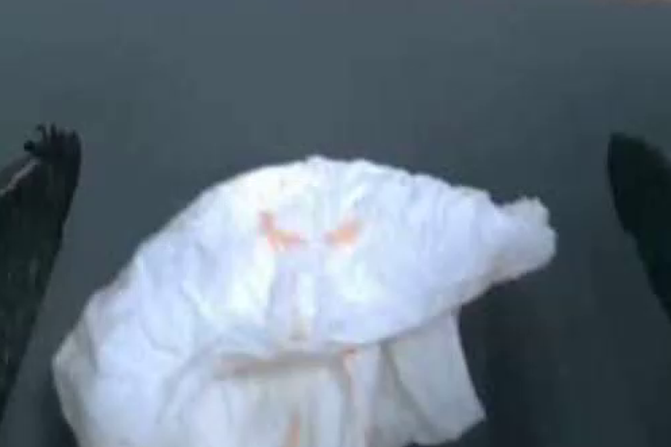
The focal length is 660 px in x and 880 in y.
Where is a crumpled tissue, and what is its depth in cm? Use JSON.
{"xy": [300, 342], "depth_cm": 10.3}
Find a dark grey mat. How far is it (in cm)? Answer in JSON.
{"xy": [218, 33], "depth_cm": 19.0}
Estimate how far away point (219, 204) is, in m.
0.12
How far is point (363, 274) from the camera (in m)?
0.11
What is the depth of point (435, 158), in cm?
17.0
